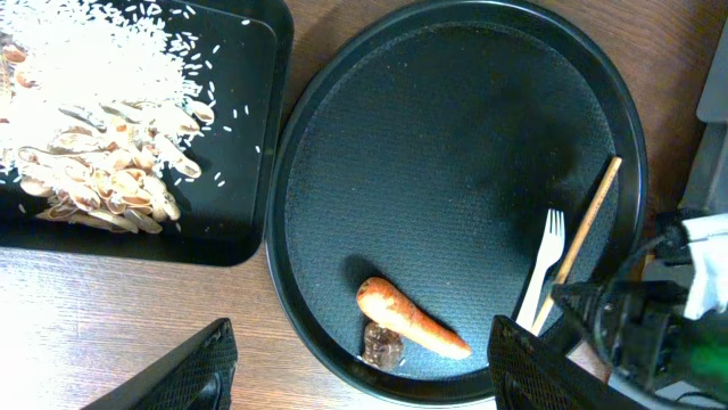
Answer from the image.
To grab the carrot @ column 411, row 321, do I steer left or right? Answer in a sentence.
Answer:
In the photo, the carrot @ column 411, row 321 is found to the right of the gripper.
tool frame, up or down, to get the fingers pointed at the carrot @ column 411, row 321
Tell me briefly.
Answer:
Go down.
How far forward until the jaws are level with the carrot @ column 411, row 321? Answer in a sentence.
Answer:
The gripper's remaining advance to be level with the carrot @ column 411, row 321 is 177 mm.
